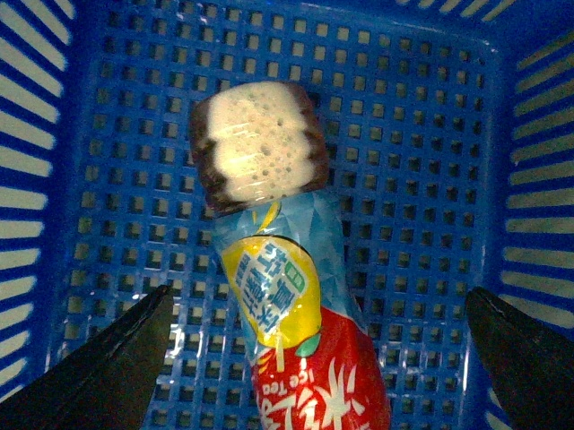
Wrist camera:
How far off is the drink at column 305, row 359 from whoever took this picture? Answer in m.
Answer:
Approx. 0.156 m.
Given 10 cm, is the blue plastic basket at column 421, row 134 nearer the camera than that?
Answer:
No.
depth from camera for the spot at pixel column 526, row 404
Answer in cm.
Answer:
Approx. 7.8 cm.
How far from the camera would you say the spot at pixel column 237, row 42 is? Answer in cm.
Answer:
Approx. 21.6 cm.
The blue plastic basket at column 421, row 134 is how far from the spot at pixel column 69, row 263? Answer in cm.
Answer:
Approx. 22.8 cm.
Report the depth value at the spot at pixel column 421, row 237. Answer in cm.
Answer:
Approx. 23.1 cm.
